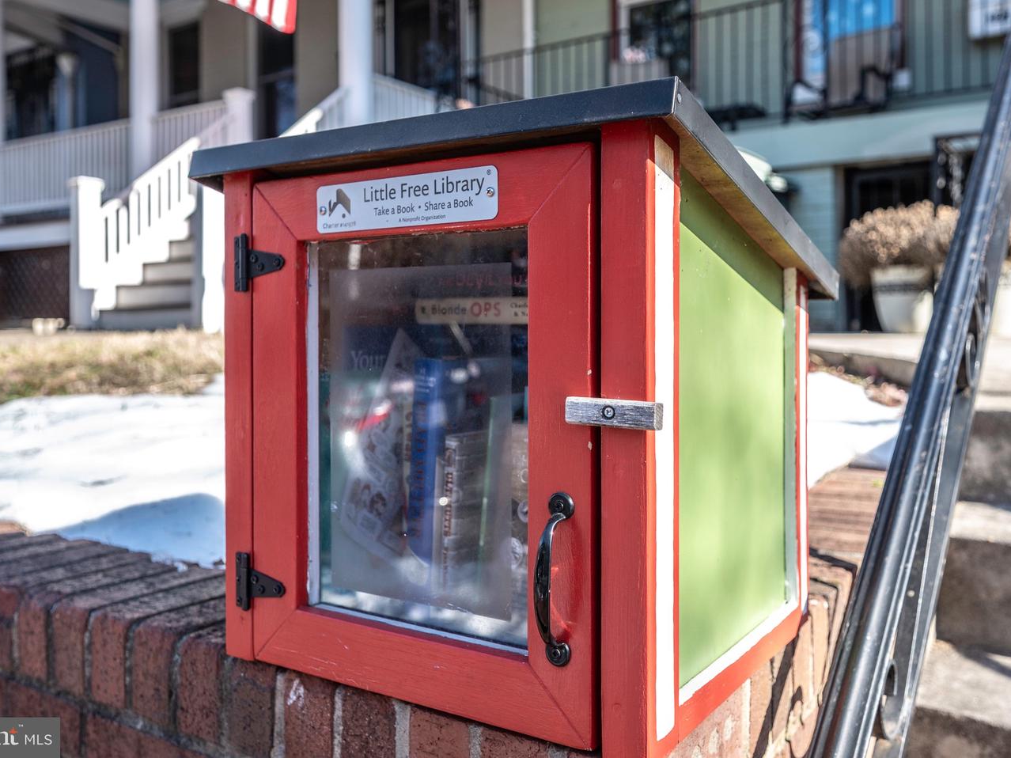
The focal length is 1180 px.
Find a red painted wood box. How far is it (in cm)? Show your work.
Location: (516, 411)
Endpoints: (433, 115), (611, 753)
Size in pixels = √((611 - 433)² + (753 - 115)²) = 662 px
Real size ≈ 60.4 cm
Distance = focal length · real size / size in pixels = 1180 · 60.4 / 662 = 107.7 cm
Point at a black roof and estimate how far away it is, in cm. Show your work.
Location: (532, 133)
Endpoints: (198, 151), (782, 206)
Size in pixels = √((782 - 198)² + (206 - 151)²) = 587 px
Real size ≈ 50.2 cm
Distance = focal length · real size / size in pixels = 1180 · 50.2 / 587 = 100.9 cm
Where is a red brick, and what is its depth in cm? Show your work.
Location: (88, 605)
Endpoints: (51, 658), (206, 569)
Size in pixels = √((206 - 51)² + (658 - 569)²) = 179 px
Real size ≈ 20.6 cm
Distance = focal length · real size / size in pixels = 1180 · 20.6 / 179 = 135.8 cm
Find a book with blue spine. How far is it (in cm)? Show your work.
Location: (430, 442)
Endpoints: (416, 556), (441, 361)
Size in pixels = √((441 - 416)² + (556 - 361)²) = 197 px
Real size ≈ 19.0 cm
Distance = focal length · real size / size in pixels = 1180 · 19.0 / 197 = 113.8 cm
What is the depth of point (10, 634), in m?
1.414
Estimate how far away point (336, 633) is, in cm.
110.4
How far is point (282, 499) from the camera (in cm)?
112.6
